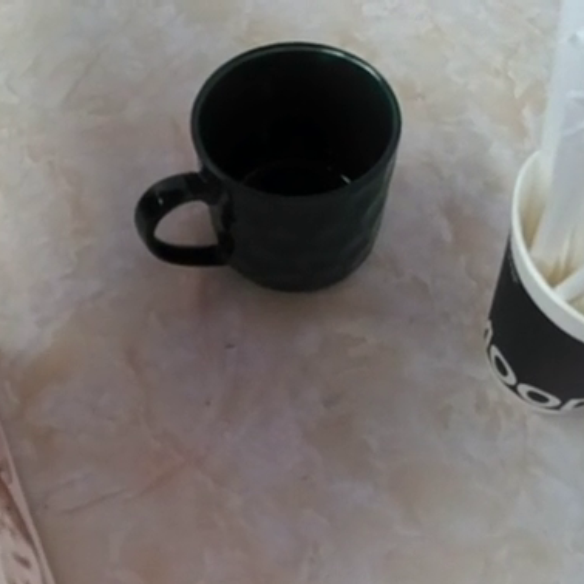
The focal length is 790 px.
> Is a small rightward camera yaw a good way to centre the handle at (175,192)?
No
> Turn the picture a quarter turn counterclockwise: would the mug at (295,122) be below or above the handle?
Above
